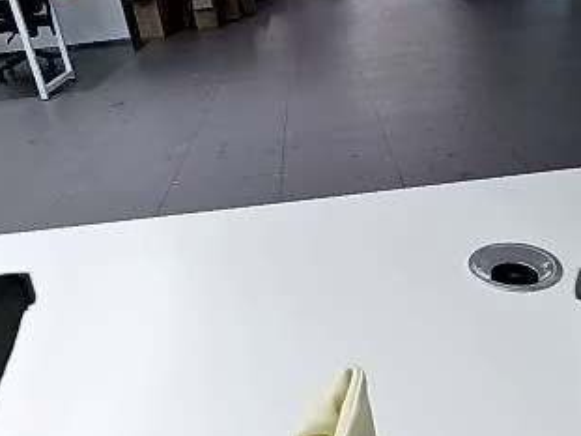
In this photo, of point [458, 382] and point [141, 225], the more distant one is point [141, 225].
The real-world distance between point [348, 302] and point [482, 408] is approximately 13 centimetres.
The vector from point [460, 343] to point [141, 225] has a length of 35 centimetres.
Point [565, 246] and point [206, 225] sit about 32 centimetres from each other.
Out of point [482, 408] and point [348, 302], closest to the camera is point [482, 408].
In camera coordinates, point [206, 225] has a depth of 55 centimetres.
